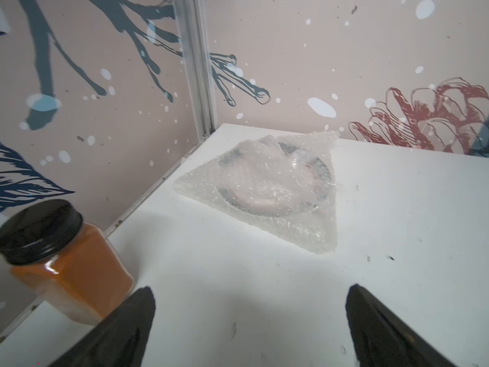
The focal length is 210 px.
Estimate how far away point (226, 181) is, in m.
0.32
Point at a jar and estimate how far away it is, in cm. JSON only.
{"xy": [62, 264], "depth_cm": 14.1}
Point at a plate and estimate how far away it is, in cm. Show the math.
Position in the image: (275, 183)
Edge pixels: (176, 191), (335, 192)
Apparent size = √((335 - 176)² + (192 - 191)²) = 159 px
True size ≈ 24.1 cm
Depth = focal length · true size / apparent size = 210 · 24.1 / 159 = 31.8 cm
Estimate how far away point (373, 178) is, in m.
0.33
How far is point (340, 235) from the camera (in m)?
0.25
